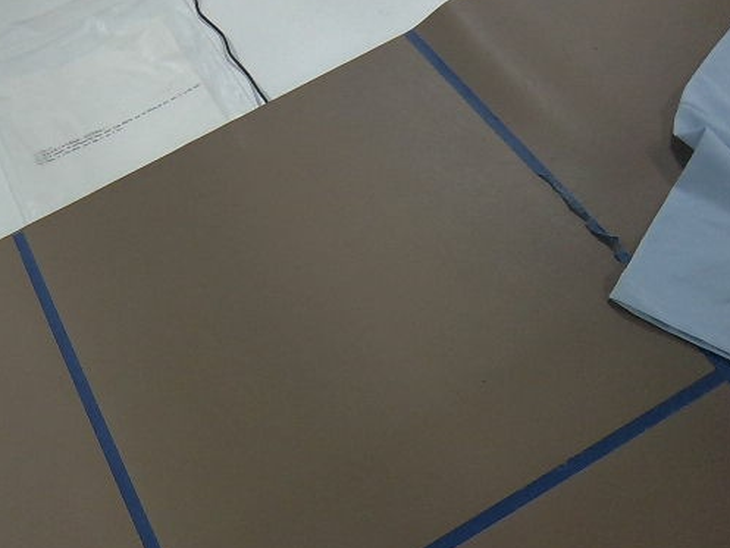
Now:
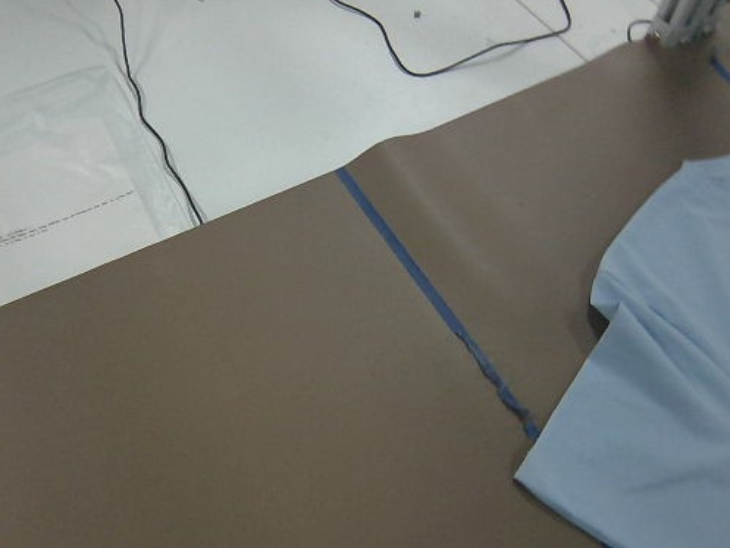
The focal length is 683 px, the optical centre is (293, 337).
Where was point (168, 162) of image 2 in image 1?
[230, 53]
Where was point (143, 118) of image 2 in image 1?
[200, 13]
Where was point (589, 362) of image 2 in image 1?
[676, 189]
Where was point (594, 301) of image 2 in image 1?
[677, 132]
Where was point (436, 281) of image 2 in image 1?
[517, 127]
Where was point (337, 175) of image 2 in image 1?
[406, 38]
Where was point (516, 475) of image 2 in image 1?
[611, 296]
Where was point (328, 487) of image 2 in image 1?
[429, 321]
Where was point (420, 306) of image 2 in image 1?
[503, 151]
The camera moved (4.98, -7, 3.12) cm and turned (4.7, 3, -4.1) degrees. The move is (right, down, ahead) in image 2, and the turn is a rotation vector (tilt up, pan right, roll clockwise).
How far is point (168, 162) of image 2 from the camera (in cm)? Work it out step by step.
In image 1: (230, 53)
Lens distortion: small
Without the rotation = (230, 53) rotated by (-4.7, -3, 4.1) degrees = (214, 110)
Parallax in y = 110 - 162 = -52 px
Pixels from centre = 110 - 337 = -227 px
Depth = (focal length × move down - pixels from centre × move ahead) / parallax = (683 × (-7) - (-227) × 3.12) / (-52) = (-4781 - (-708.24)) / (-52) = -4072.76 / (-52) = 78.3 cm
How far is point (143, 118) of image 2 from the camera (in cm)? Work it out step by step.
In image 1: (200, 13)
Lens distortion: small
Without the rotation = (200, 13) rotated by (-4.7, -3, 4.1) degrees = (188, 70)
Parallax in y = 70 - 118 = -48 px
Pixels from centre = 70 - 337 = -267 px
Depth = (focal length × move down - pixels from centre × move ahead) / parallax = (683 × (-7) - (-267) × 3.12) / (-48) = (-4781 - (-833.04)) / (-48) = -3947.96 / (-48) = 82.2 cm
